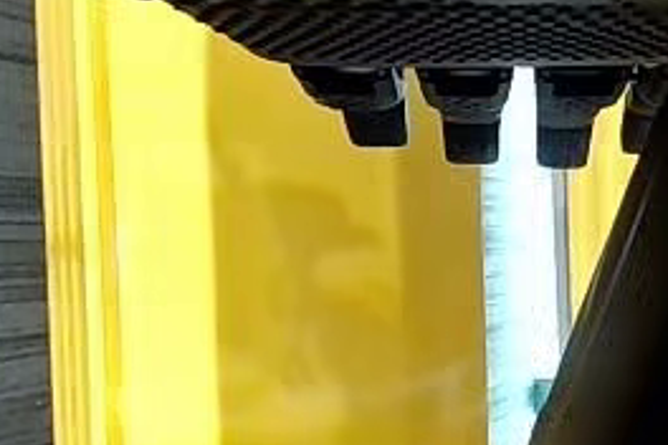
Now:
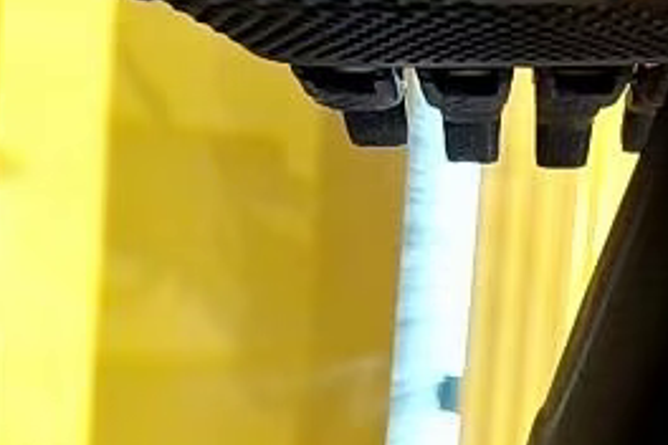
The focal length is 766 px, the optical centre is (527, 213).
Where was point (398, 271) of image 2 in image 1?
[482, 280]
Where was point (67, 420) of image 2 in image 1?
[197, 431]
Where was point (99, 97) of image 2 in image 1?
[198, 126]
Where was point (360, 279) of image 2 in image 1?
[449, 280]
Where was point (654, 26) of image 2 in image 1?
on the gripper
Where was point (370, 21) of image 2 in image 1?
on the gripper
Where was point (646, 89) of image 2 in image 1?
on the gripper
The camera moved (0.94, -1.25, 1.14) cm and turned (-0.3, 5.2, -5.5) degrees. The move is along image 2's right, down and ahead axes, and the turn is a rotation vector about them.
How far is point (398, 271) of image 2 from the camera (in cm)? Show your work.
In image 1: (482, 280)
Lens distortion: small
Without the rotation = (482, 280) rotated by (0.3, -5.2, 5.5) degrees = (406, 269)
Shift in x = 406 - 398 = 8 px, too small to triangulate
Depth by eye ≈ 83.8 cm
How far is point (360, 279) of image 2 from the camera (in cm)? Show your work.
In image 1: (449, 280)
Lens distortion: small
Without the rotation = (449, 280) rotated by (0.3, -5.2, 5.5) degrees = (372, 266)
Shift in y = 266 - 279 = -13 px
Pixels from centre = 266 - 213 = 53 px
Depth = (focal length * move down - pixels from centre * move ahead) / shift = (766 * (-1.25) - 53 * 1.14) / (-13) = (-957.5 - 60.42) / (-13) = -1017.92 / (-13) = 78.3 cm
